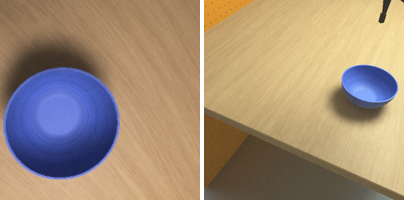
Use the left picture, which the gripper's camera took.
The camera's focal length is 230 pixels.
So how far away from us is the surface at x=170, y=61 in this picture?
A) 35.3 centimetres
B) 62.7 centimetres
A)
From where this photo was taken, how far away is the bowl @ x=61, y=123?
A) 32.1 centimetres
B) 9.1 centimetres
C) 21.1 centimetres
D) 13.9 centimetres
A)
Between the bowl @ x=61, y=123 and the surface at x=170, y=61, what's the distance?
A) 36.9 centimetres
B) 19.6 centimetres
B)
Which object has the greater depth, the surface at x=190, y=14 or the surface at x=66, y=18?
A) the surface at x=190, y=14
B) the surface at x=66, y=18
A)
